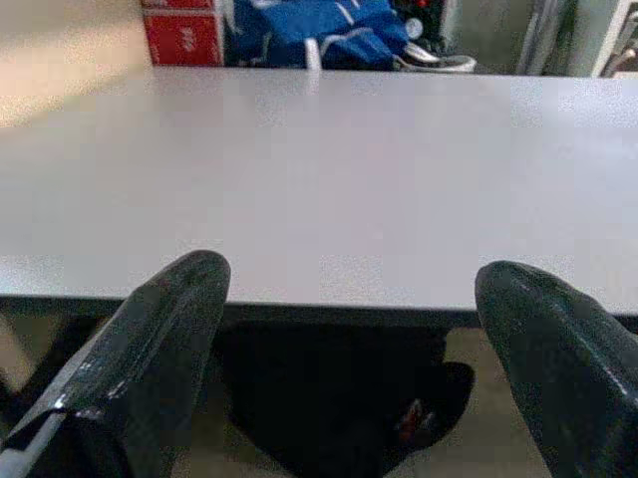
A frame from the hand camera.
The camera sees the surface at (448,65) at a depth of 91.1 cm.
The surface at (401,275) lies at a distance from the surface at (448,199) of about 12.2 cm.
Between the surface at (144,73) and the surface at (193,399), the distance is 86.7 cm.
